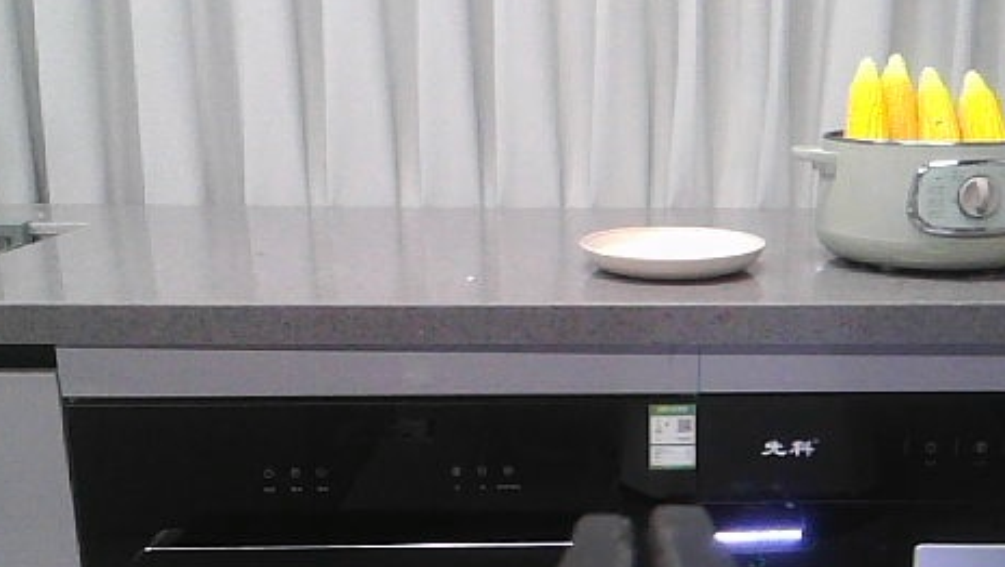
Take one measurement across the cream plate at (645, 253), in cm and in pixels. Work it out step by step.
Actual span ≈ 18.7 cm
Opposite edges: (582, 253), (761, 253)
Span in pixels = 761 − 582 = 179 px
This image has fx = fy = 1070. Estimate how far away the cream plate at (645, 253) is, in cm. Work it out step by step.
Distance = focal length × actual span / span in pixels = 1070 × 18.7 / 179 = 111.8 cm
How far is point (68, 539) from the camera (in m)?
0.984
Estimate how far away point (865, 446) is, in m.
0.995
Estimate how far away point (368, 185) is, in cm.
157.8
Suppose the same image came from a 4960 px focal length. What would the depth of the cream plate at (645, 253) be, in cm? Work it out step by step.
Distance = focal length × actual span / span in pixels = 4960 × 18.7 / 179 = 518.2 cm
